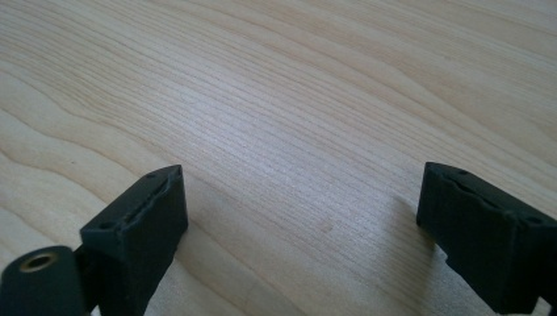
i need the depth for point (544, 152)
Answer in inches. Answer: It's about 5 inches away.
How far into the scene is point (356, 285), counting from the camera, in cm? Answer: I'd say 9 centimetres.
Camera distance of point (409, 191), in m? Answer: 0.11 metres, roughly.
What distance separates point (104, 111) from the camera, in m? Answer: It's 0.13 metres away.
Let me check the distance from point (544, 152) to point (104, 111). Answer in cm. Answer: ~19 centimetres
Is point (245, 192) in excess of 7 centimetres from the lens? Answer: Yep.
